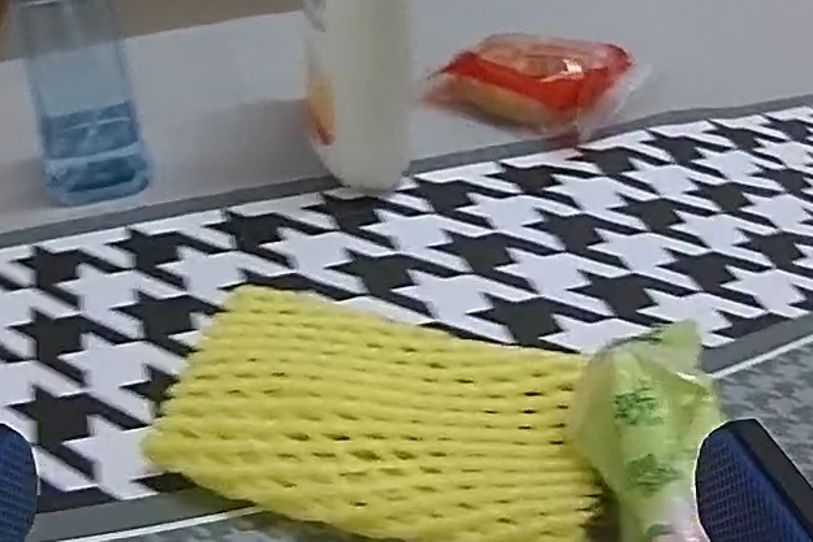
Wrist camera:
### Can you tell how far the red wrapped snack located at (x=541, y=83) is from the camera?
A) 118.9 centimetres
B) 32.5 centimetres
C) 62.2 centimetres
B

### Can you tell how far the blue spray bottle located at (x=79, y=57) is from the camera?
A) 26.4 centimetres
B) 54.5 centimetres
A

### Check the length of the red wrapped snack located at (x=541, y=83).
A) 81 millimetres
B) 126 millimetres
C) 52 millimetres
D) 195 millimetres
A

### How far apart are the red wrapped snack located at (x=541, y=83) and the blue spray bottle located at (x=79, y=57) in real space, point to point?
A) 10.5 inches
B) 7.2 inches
B

